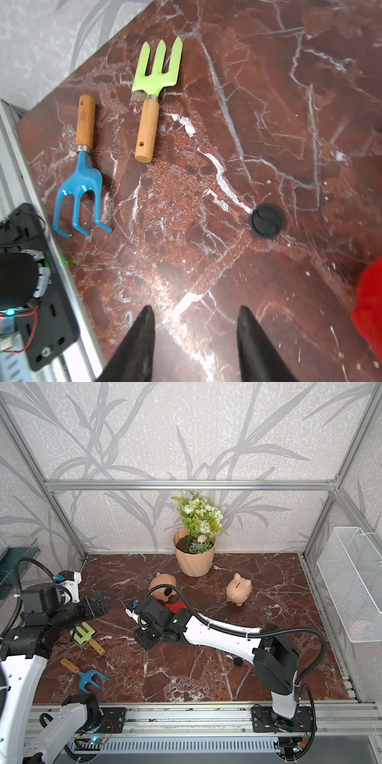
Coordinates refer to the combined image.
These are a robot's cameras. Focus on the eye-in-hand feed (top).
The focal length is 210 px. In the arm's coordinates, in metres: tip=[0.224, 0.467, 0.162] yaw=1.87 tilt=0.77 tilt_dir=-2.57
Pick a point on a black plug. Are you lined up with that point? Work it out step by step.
Black plug: pixel (266, 221)
Spot straight below the gripper: (229, 281)
Gap right in the picture ≈ 0.043 m
Gap up in the picture ≈ 0.059 m
Picture right, in the arm's axes = (cos(yaw), sin(yaw)) = (cos(1.87), sin(1.87)) = (-0.295, 0.956)
Picture up, in the arm's axes = (-sin(yaw), cos(yaw)) = (-0.956, -0.295)
Move = gap right * picture right + gap up * picture up = 0.043 * (-0.295, 0.956) + 0.059 * (-0.956, -0.295) = (-0.069, 0.024) m
Goal = tip + move = (0.224, 0.467) + (-0.069, 0.024) = (0.155, 0.491) m
Distance to move = sqrt((-0.069)^2 + 0.024^2) = 0.073 m
Lined up (within 0.02 m)? 0.073 >= 0.02, so no
